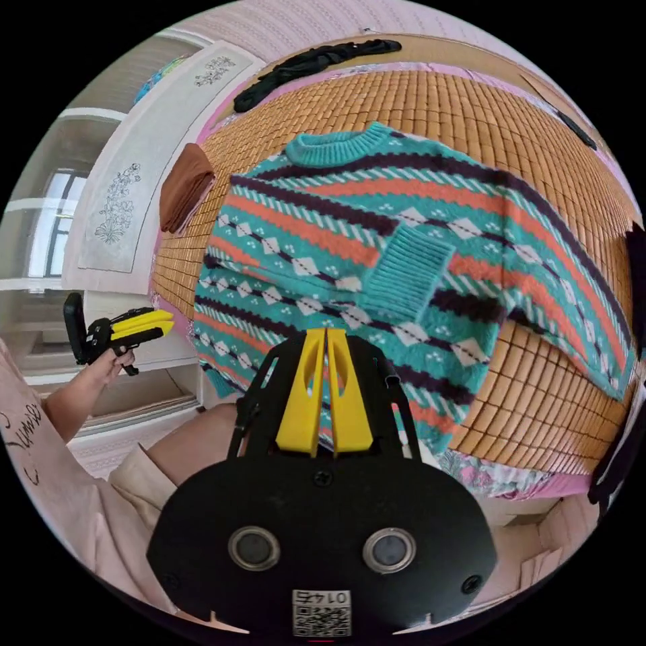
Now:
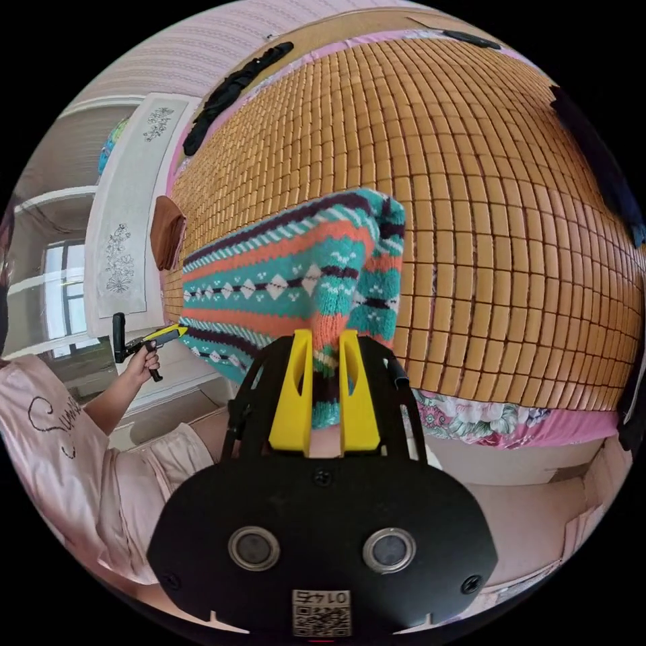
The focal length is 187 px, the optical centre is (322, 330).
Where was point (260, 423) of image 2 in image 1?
on the gripper
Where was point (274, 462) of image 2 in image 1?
on the gripper
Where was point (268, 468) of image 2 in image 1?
on the gripper
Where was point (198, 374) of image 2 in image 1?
[171, 356]
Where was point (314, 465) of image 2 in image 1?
on the gripper
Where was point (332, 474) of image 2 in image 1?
on the gripper
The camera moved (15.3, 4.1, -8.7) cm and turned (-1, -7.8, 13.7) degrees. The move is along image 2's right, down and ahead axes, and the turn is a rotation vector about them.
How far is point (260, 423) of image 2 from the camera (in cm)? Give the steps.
Match in image 1: it moves with the camera, so can't triangulate
Depth by eye ≈ 6.4 cm
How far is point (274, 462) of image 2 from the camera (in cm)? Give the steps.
Match in image 1: it moves with the camera, so can't triangulate
Depth by eye ≈ 4.7 cm
